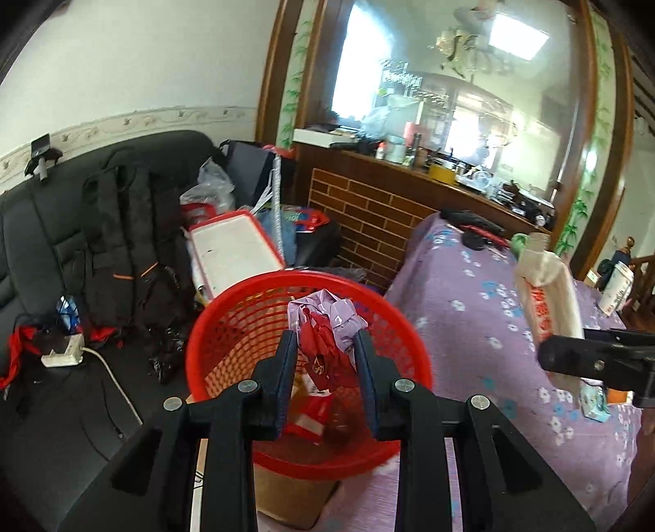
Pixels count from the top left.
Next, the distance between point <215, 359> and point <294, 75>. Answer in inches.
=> about 54.8 inches
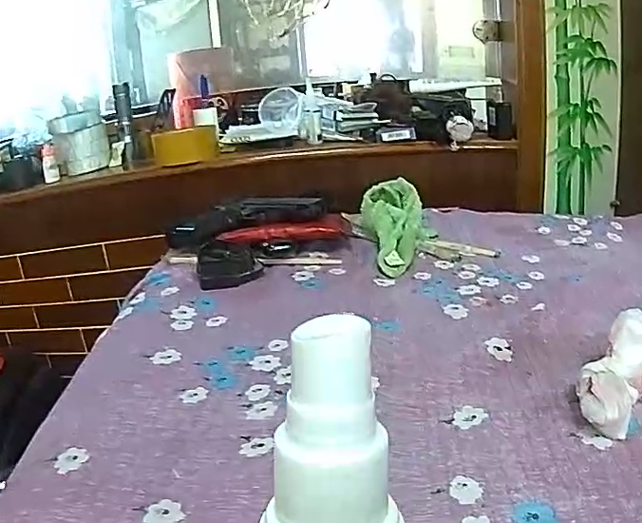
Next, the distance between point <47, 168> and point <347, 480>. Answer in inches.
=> about 40.5 inches
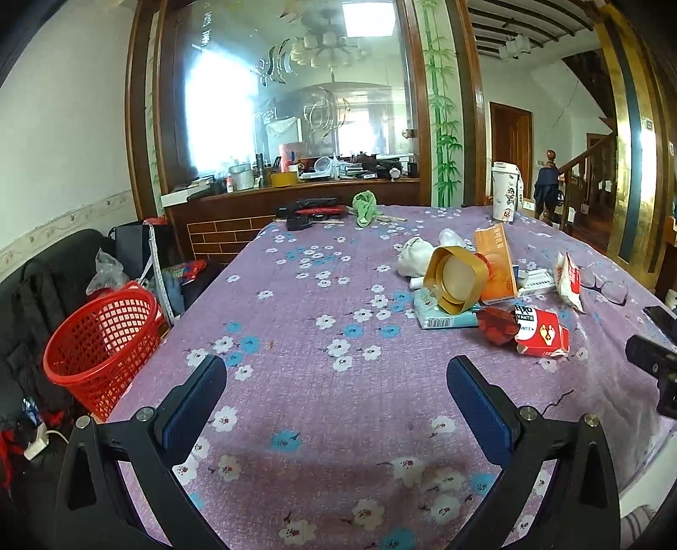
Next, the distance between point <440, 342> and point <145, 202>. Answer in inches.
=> about 62.7 inches
